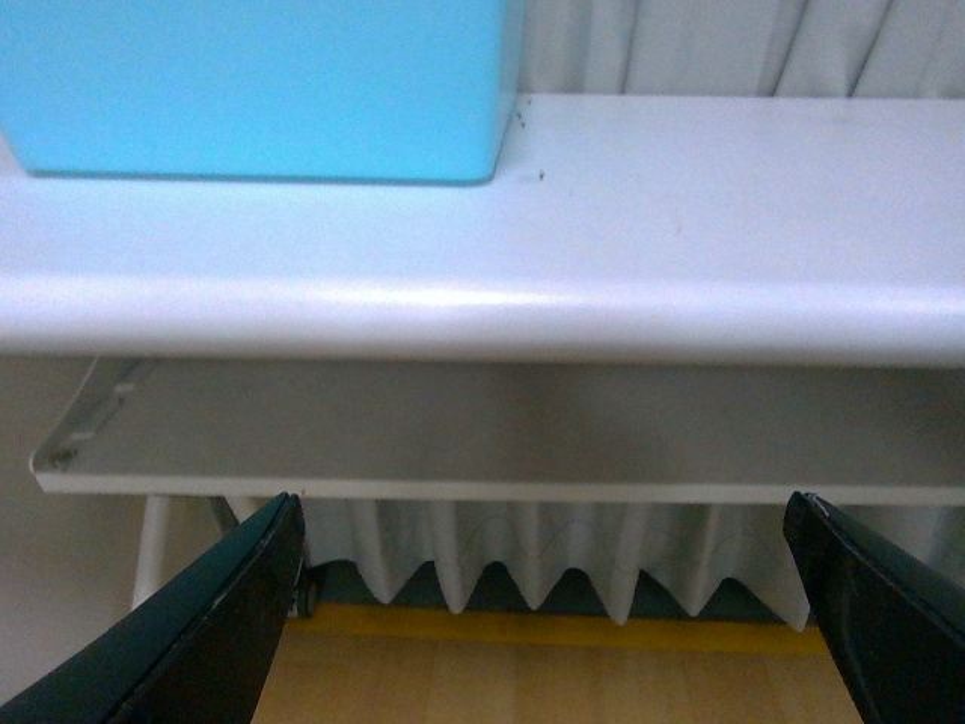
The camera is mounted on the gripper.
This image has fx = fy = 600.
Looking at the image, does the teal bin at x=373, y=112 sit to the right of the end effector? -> Nope
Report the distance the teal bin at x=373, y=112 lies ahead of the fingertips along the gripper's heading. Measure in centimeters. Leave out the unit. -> 22.5
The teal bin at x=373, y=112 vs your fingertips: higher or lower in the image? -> Higher
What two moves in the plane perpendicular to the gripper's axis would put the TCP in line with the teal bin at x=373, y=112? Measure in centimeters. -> left by 5.9, then up by 3.4
